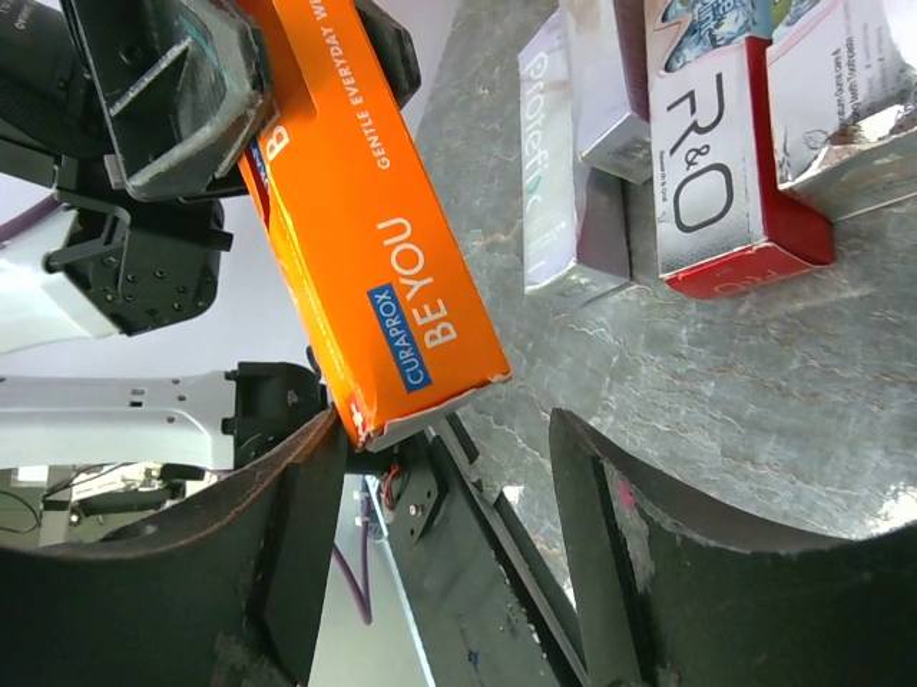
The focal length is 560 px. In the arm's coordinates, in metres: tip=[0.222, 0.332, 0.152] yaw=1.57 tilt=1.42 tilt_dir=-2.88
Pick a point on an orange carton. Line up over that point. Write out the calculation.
Orange carton: pixel (393, 314)
Spot straight below the gripper: (763, 468)
Error right in the picture ~ 0.018 m (as if seen from straight overhead; perspective puts the point's pixel left of the landing spot)
Error up in the picture ~ 0.018 m
Picture right, in the arm's axes = (cos(yaw), sin(yaw)) = (cos(1.57), sin(1.57)) = (0.001, 1.000)
Picture up, in the arm's axes = (-sin(yaw), cos(yaw)) = (-1.000, 0.001)
Move = error right * picture right + error up * picture up = 0.018 * (0.001, 1.000) + 0.018 * (-1.000, 0.001) = (-0.018, 0.018) m
Goal = tip + move = (0.222, 0.332) + (-0.018, 0.018) = (0.204, 0.350) m
Length of the move = sqrt((-0.018)**2 + 0.018**2) = 0.025 m
Lined up to begin with (within 0.02 m)? 0.025 >= 0.02, so no
